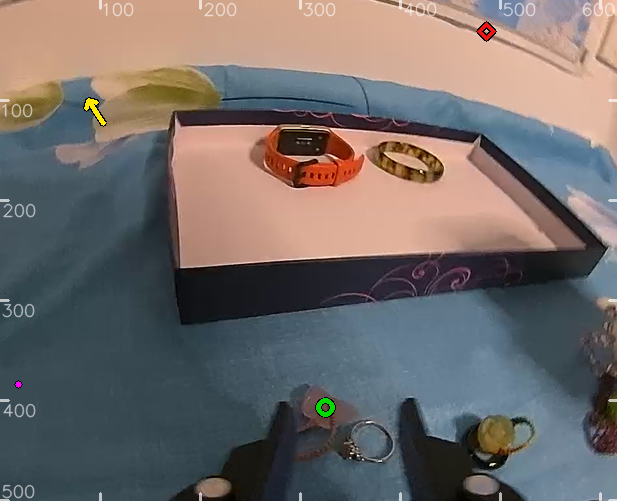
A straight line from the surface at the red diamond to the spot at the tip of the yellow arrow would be 433 mm long.
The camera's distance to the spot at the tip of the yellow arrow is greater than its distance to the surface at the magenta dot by 186 mm.
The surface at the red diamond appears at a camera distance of 389 mm.
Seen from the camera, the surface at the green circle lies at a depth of 142 mm.
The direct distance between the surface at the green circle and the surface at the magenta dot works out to 128 mm.
